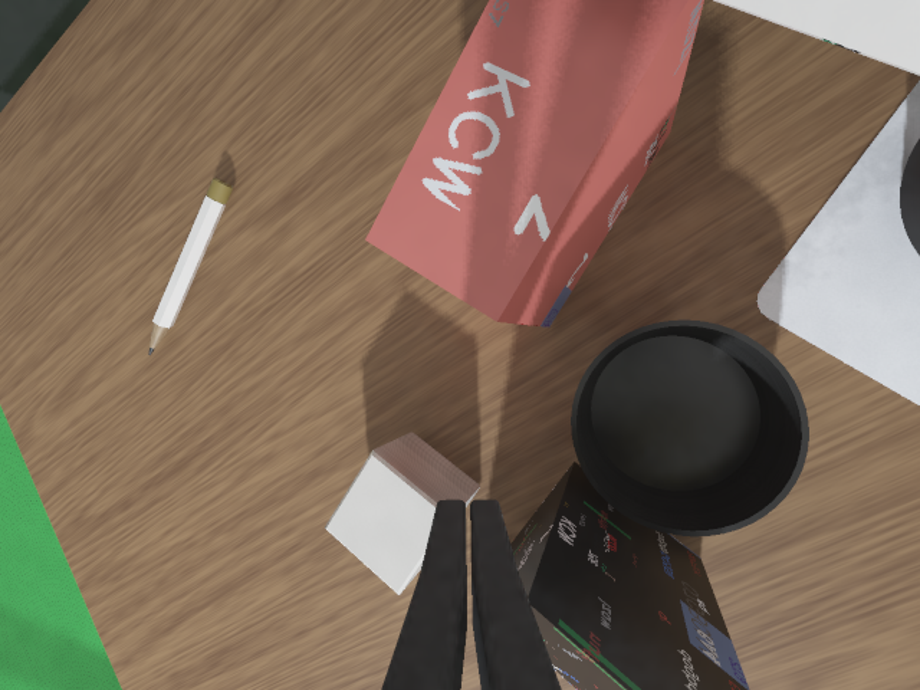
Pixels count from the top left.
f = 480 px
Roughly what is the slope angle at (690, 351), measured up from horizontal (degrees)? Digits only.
0
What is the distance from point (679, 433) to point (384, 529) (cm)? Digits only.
12.4
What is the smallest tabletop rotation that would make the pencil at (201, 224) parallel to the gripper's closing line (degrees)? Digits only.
58
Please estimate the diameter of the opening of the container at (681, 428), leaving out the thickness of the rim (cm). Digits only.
6.9
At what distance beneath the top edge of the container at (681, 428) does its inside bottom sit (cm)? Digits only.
3.2
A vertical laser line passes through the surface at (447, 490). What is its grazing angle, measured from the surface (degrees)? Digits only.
0
